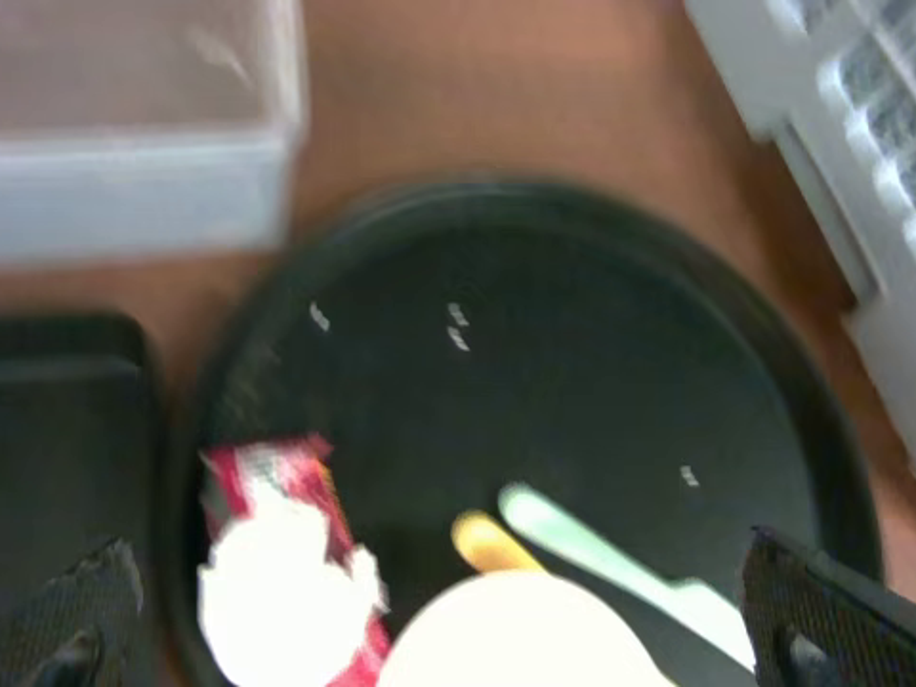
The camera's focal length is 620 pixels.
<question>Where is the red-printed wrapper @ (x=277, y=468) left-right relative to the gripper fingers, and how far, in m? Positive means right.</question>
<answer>-0.075</answer>
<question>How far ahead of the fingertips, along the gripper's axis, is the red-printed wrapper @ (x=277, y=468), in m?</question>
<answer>0.158</answer>
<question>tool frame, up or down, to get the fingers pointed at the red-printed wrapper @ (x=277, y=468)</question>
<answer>down</answer>
